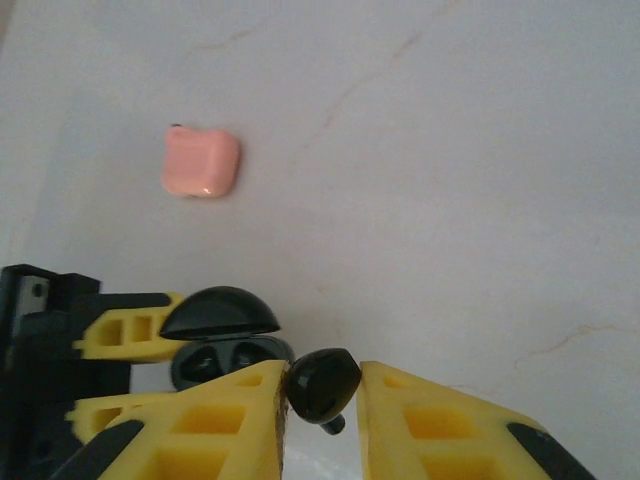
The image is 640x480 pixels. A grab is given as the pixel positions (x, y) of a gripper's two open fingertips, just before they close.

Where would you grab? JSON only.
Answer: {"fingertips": [[190, 214], [211, 123]]}

